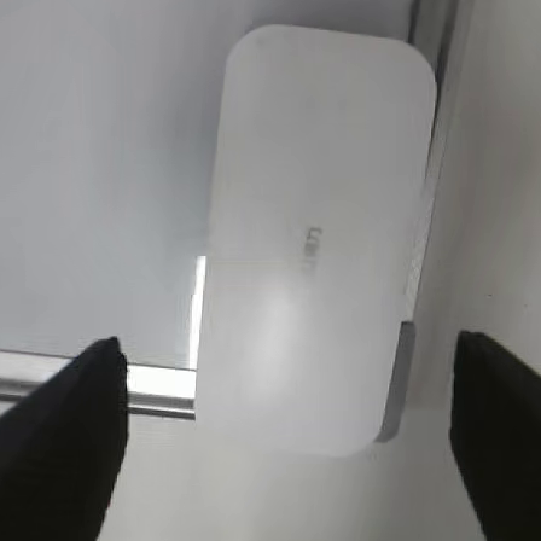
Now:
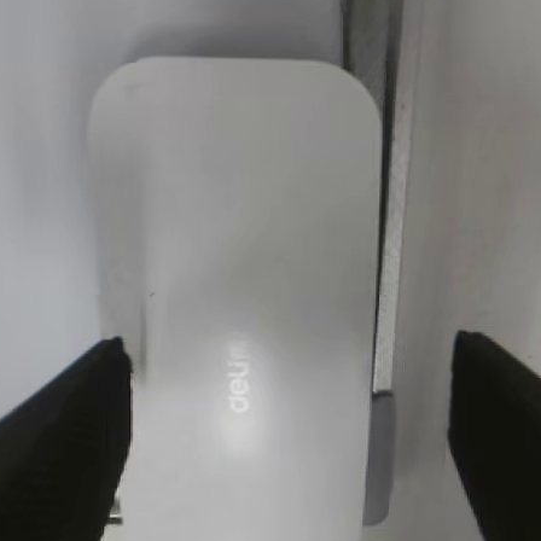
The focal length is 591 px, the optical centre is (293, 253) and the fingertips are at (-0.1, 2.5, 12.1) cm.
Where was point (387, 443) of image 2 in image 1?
[406, 366]
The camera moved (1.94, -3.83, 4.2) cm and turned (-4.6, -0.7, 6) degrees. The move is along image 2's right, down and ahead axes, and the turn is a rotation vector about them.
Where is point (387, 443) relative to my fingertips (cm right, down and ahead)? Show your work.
Match in image 1: (406, 366)
Lens distortion: small
Without the rotation = (406, 366) rotated by (4.6, 0.7, -6) degrees = (421, 305)
Parallax in y = 305 - 443 = -138 px
Pixels from centre = 305 - 253 = 52 px
Depth = (focal length · move down - pixels from centre · move ahead) / parallax = (591 · (-3.83) - 52 · 4.2) / (-138) = (-2263.53 - 218.4) / (-138) = -2481.93 / (-138) = 18.0 cm
Right of the camera = (x - centre x) · depth / focal length = (387 - 293) · 18.0 / 591 = 2.9 cm
Down from the camera = (y - centre y) · depth / focal length = (443 - 253) · 18.0 / 591 = 5.8 cm
Offset = (right, down, depth) - fingertips = (2.9, 5.8, 18.0) - (-0.1, 2.5, 12.1) = (3.0, 3.3, 5.9) cm
Would closing now pinch that exact spot? no
